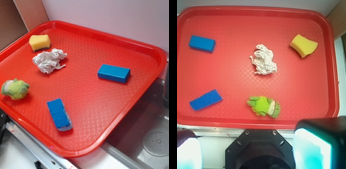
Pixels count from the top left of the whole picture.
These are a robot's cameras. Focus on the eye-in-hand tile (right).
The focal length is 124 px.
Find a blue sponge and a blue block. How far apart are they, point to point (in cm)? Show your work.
Blue sponge: pixel (206, 100), depth: about 27.4 cm
Blue block: pixel (202, 43), depth: about 29.2 cm
Offset in the image plane: about 13.5 cm
Depth offset = 29.2 - 27.4 = 1.8 cm
Total distance = sqrt(offset in the image plane^2 + depth offset^2) = sqrt(13.5^2 + 1.8^2) = 13.6 cm
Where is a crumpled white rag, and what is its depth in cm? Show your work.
Position in the image: (264, 59)
Edges: (258, 44), (267, 74)
Size in the image = sqrt((267 - 258)^2 + (74 - 44)^2) = 31 px
True size: about 7.5 cm
Depth = focal length * true size / size in the image = 124 * 7.5 / 31 = 30.0 cm
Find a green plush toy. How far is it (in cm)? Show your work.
Position in the image: (264, 106)
Edges: (247, 103), (280, 109)
Size in the image = sqrt((280 - 247)^2 + (109 - 103)^2) = 34 px
True size: about 7.2 cm
Depth = focal length * true size / size in the image = 124 * 7.2 / 34 = 26.3 cm
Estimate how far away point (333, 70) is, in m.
0.287
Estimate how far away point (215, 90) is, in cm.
27.3
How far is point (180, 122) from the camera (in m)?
0.270
